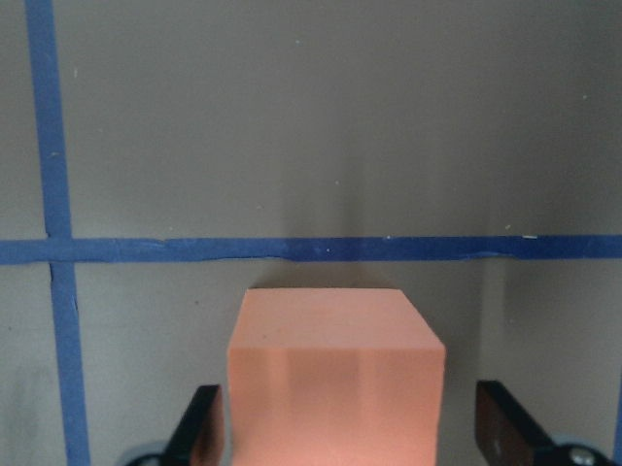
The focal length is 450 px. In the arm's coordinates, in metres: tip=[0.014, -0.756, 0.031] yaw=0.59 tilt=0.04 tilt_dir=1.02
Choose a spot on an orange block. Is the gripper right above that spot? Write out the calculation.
Orange block: pixel (335, 368)
Spot straight below the gripper: (346, 396)
Gap right in the picture ~ -0.006 m
Gap up in the picture ~ 0.023 m
Picture right, in the arm's axes = (cos(yaw), sin(yaw)) = (cos(0.59), sin(0.59)) = (0.831, 0.556)
Picture up, in the arm's axes = (-sin(yaw), cos(yaw)) = (-0.556, 0.831)
Move = gap right * picture right + gap up * picture up = -0.006 * (0.831, 0.556) + 0.023 * (-0.556, 0.831) = (-0.018, 0.016) m
Goal = tip + move = (0.014, -0.756) + (-0.018, 0.016) = (-0.004, -0.740) m
Distance to move = sqrt((-0.018)**2 + 0.016**2) = 0.024 m
Lined up (within 0.02 m)? 0.024 >= 0.02, so no
